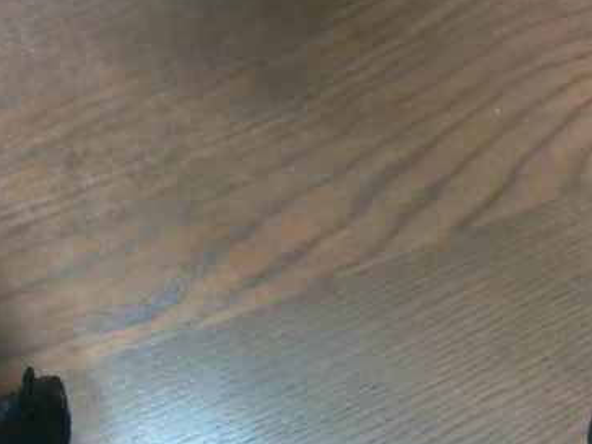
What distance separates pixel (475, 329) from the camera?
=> roughly 27.4 cm
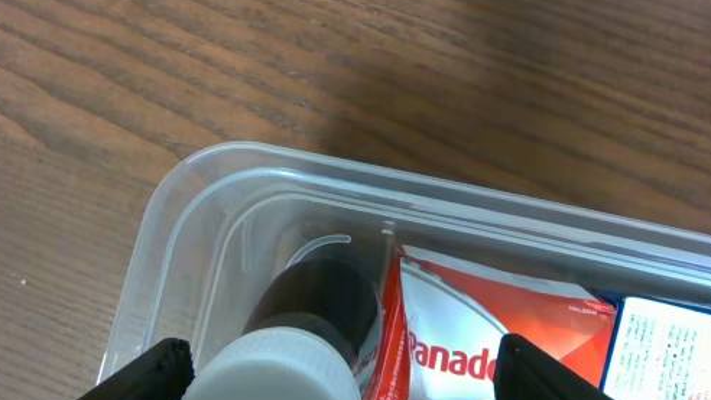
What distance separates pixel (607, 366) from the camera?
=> roughly 15.5 cm
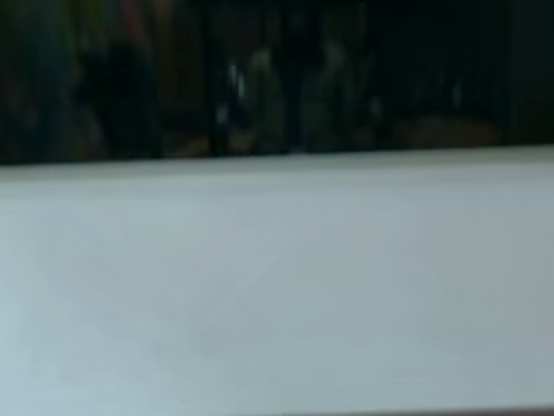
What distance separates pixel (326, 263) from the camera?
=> roughly 88.1 cm
